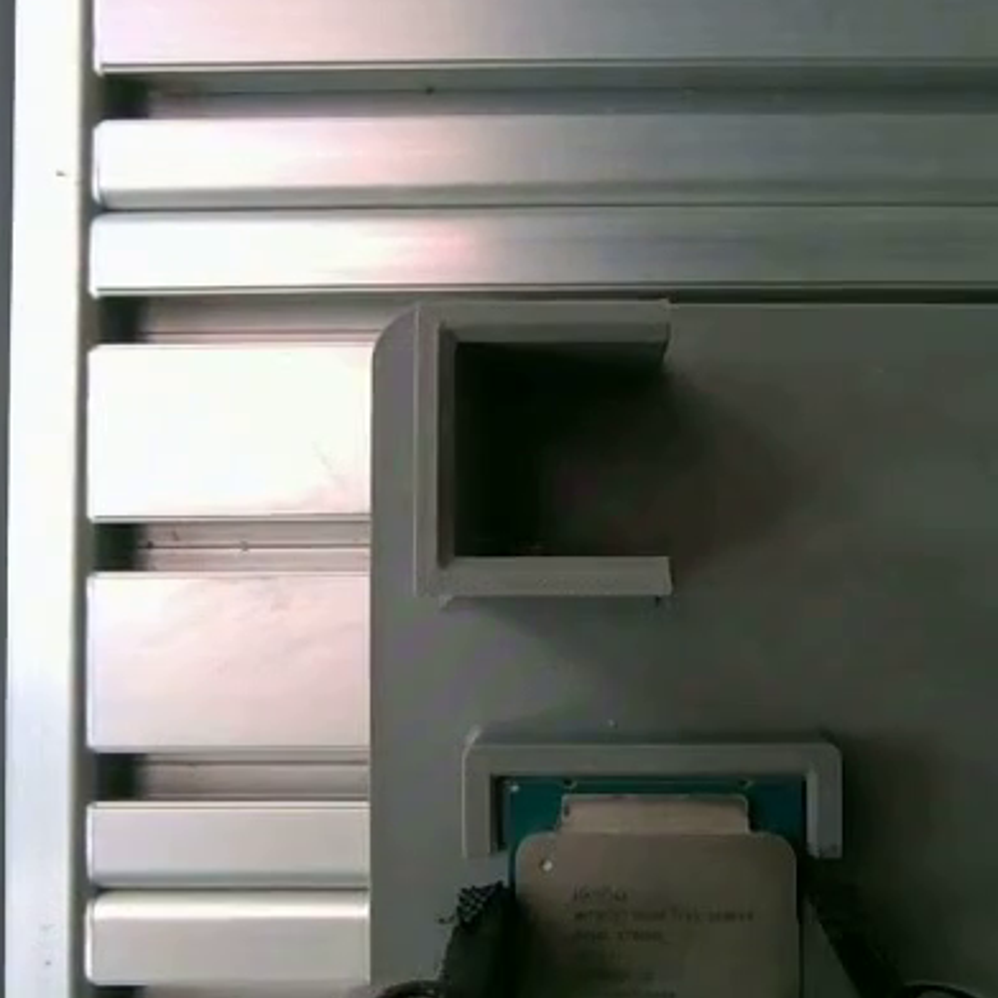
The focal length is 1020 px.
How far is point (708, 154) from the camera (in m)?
0.177
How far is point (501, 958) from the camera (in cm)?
13.9
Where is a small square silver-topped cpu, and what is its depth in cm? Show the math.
Pixel: (662, 955)
Edges: (521, 960), (797, 960)
Apparent span = 797 - 521 = 276 px
Real span ≈ 4.1 cm
Depth = focal length · real span / apparent span = 1020 · 4.1 / 276 = 15.2 cm
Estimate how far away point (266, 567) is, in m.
0.177
